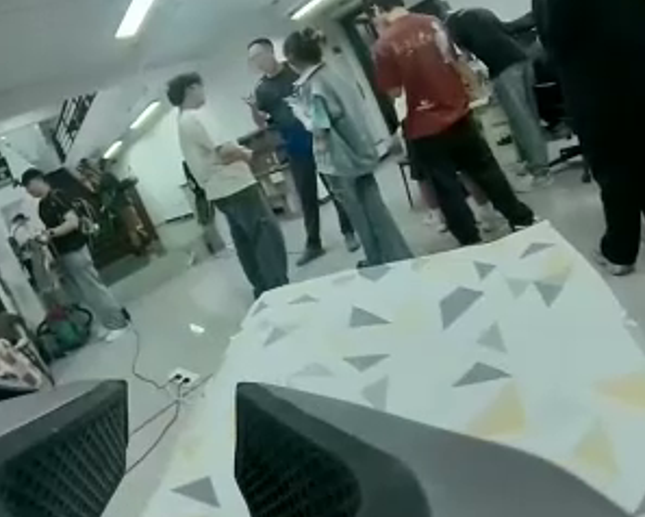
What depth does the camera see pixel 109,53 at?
around 2.81 m
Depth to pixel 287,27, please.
around 4.07 m
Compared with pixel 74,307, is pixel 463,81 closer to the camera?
yep
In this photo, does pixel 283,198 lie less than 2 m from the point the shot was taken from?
nope
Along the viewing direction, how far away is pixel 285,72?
around 2.30 m
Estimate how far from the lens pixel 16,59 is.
around 1.78 m
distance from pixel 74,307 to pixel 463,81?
around 3.63 m
